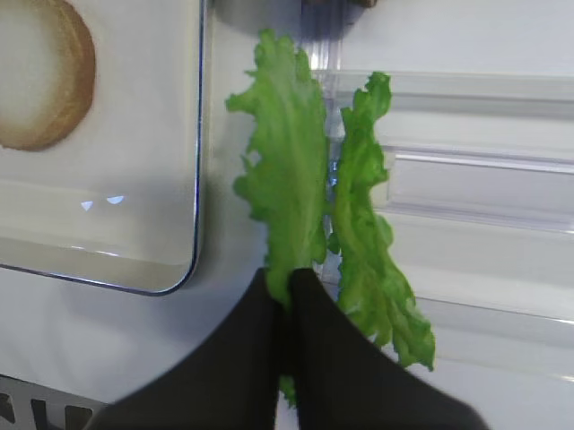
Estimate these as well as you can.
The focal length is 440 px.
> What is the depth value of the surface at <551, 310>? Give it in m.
Around 0.215 meters.
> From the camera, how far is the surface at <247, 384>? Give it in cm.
I'd estimate 6.4 centimeters.
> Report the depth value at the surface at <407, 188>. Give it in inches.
Roughly 8.8 inches from the viewpoint.
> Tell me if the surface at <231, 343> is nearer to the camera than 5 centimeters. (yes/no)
no
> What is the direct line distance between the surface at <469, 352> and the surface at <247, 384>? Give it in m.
approx 0.199 meters
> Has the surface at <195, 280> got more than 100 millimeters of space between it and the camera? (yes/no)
yes
